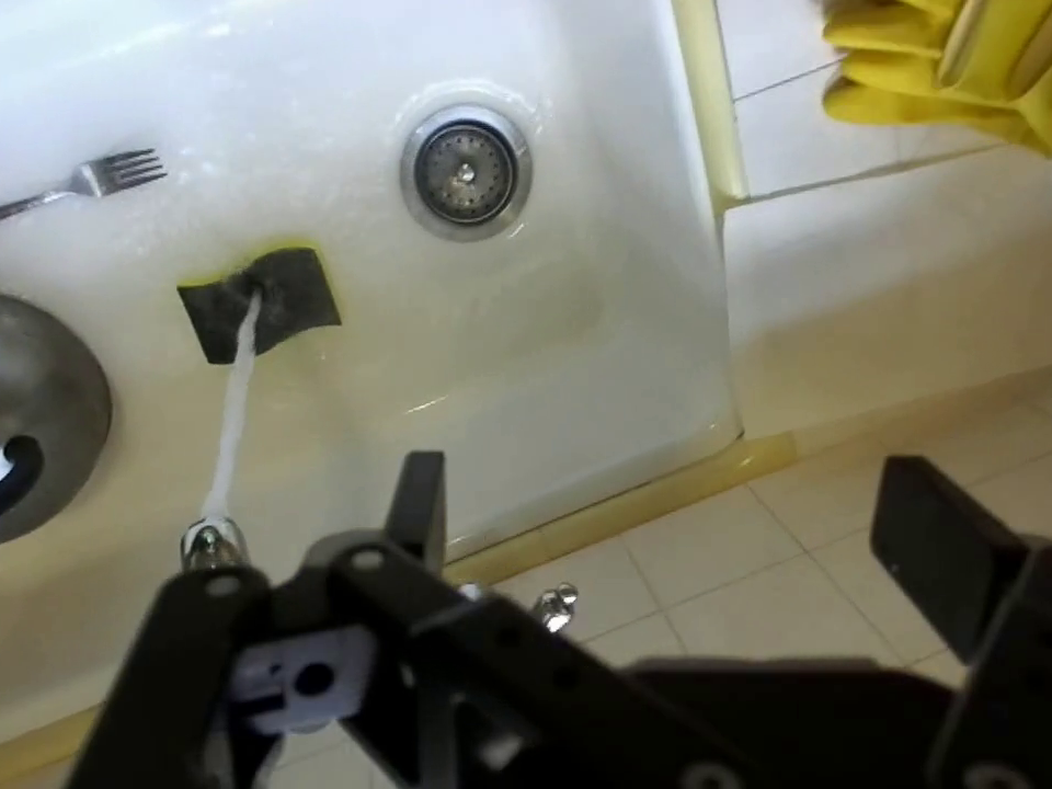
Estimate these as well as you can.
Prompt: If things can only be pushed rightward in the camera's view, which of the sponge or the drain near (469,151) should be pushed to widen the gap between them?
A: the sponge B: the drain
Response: B

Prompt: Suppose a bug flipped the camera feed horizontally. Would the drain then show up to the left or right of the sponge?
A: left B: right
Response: A

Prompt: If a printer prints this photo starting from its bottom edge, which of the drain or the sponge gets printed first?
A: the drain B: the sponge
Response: B

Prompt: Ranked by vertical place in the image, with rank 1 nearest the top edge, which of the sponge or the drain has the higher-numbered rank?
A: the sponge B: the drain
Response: A

